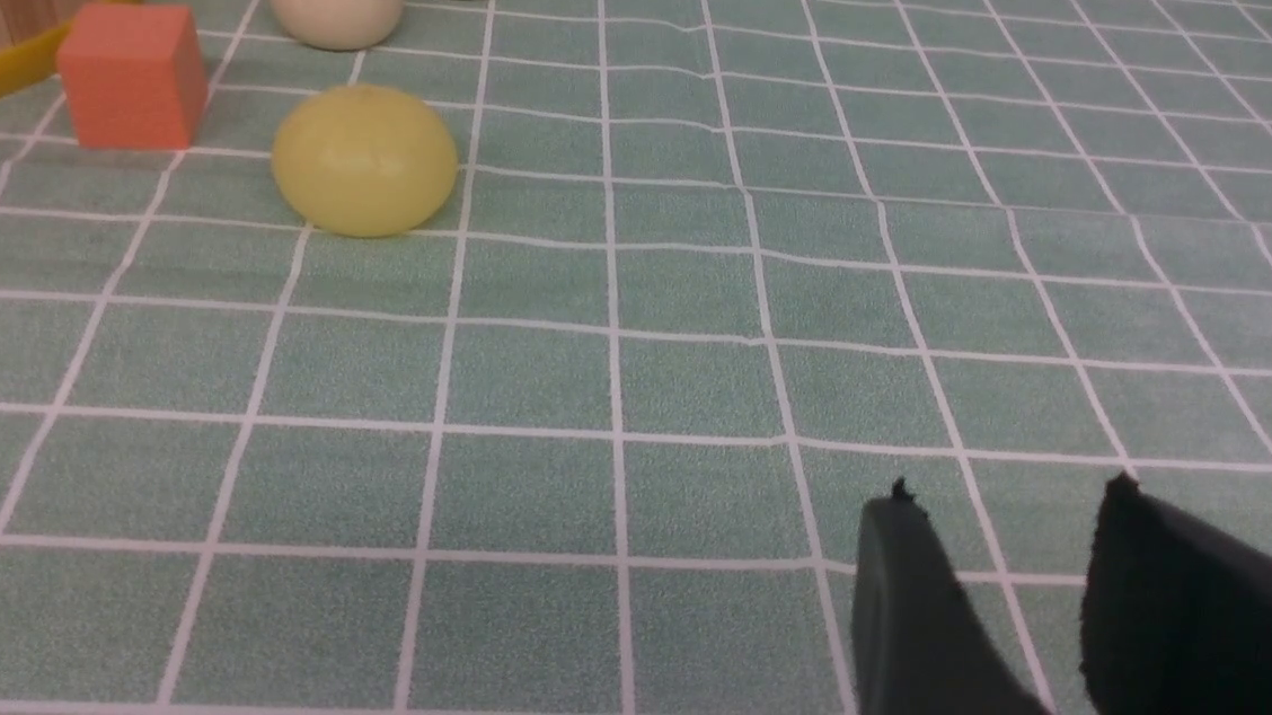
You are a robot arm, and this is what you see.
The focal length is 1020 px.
Q: Do you know how wide the orange foam cube at (131, 62) is in metres? Tell me briefly.
A: roughly 0.046 meters
Q: Please report the distance between the lens and the orange foam cube at (131, 62). Measure in metres. Tell me briefly.
A: Maybe 0.325 meters.
